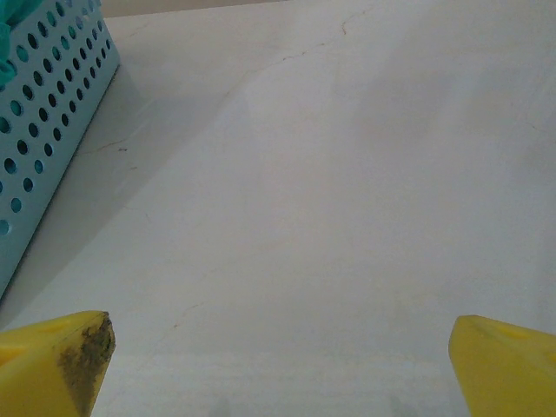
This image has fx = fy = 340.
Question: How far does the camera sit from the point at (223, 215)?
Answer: About 19.6 centimeters.

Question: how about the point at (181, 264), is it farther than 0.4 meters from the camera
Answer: Nope.

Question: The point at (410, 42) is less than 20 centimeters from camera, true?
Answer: Nope.

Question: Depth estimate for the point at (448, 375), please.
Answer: About 13.5 centimeters.

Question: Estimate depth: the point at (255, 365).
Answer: About 14.5 centimeters.

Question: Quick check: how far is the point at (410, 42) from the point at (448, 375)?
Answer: About 25.9 centimeters.

